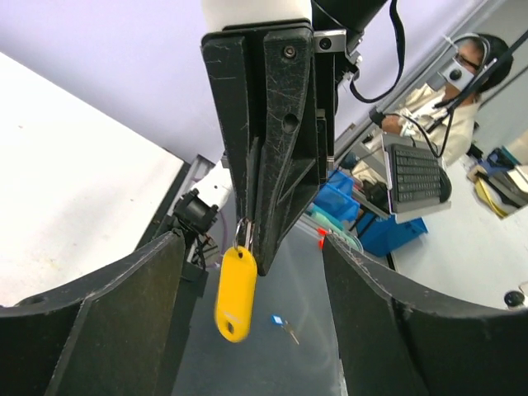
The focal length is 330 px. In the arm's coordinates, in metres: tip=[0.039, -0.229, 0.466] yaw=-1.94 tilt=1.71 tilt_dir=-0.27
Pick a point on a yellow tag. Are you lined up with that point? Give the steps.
Yellow tag: at (235, 296)
Where the gripper would land if it went straight down: (233, 256)
Error right in the picture ≈ 0.009 m
Error up in the picture ≈ -0.014 m
Picture right, in the arm's axes = (cos(yaw), sin(yaw)) = (cos(-1.94), sin(-1.94)) = (-0.361, -0.933)
Picture up, in the arm's axes = (-sin(yaw), cos(yaw)) = (0.933, -0.361)
Move = error right × picture right + error up × picture up = 0.009 × (-0.361, -0.933) + (-0.014) × (0.933, -0.361) = (-0.016, -0.003) m
New position = tip + move = (0.039, -0.229) + (-0.016, -0.003) = (0.023, -0.232) m
Distance to move = √((-0.016)² + (-0.003)²) = 0.016 m
Lined up (within 0.02 m)? 0.016 < 0.02, so yes
